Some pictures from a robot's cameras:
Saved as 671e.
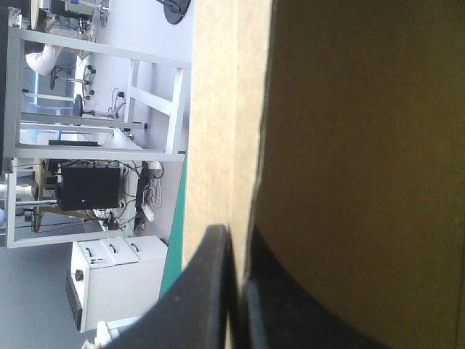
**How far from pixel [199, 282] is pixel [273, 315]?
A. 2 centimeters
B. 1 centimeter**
A

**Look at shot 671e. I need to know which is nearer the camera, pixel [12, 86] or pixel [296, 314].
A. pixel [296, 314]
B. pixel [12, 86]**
A

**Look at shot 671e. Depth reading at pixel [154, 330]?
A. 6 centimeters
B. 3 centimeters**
A

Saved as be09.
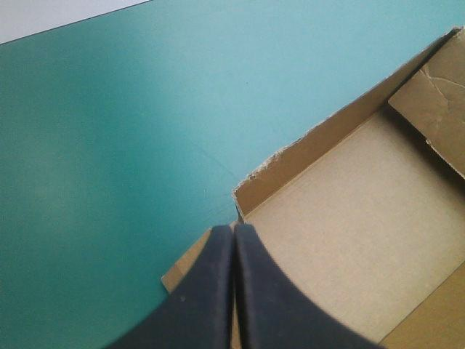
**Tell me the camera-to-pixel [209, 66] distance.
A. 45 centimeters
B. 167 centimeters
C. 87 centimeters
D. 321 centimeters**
A

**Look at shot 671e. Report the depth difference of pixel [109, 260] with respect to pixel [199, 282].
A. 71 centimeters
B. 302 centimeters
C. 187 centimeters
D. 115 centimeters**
C

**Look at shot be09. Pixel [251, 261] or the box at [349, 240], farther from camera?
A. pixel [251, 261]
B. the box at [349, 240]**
B

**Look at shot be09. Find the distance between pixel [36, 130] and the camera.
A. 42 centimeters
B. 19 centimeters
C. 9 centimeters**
A

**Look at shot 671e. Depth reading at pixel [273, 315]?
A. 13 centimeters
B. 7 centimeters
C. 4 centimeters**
B

